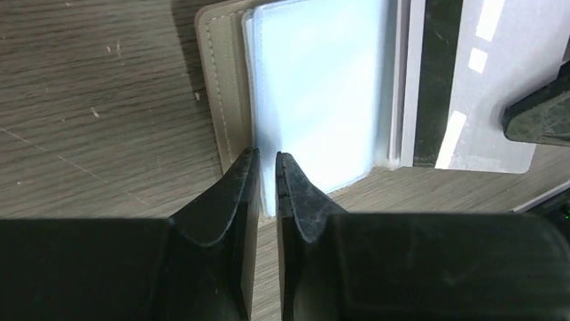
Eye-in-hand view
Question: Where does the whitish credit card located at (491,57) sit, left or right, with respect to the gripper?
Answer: Right

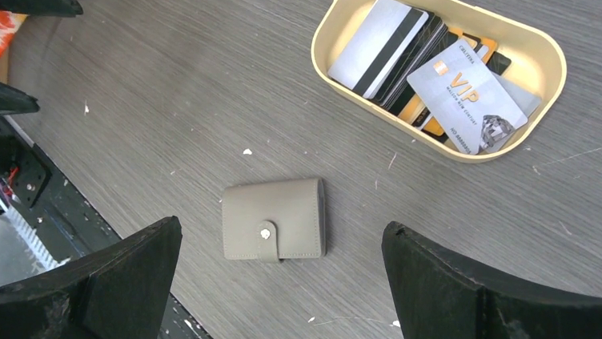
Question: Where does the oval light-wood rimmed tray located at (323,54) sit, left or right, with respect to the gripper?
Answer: Right

